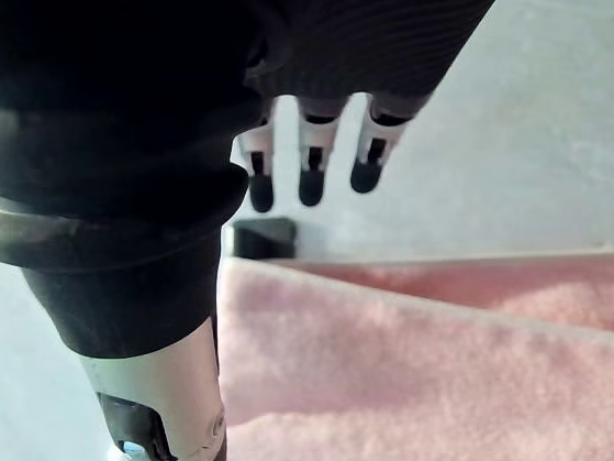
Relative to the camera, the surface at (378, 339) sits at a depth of 25 centimeters.
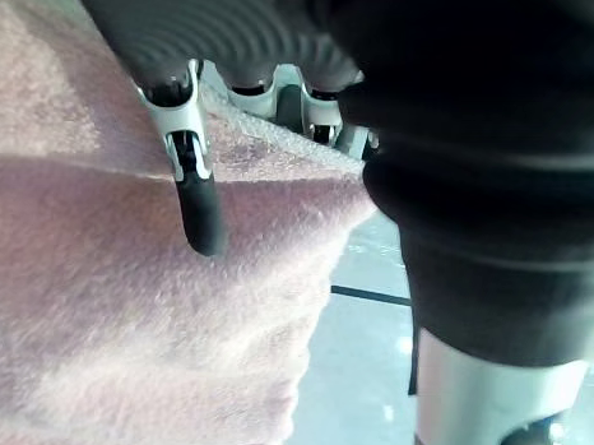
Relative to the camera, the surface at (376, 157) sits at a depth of 7 centimeters.
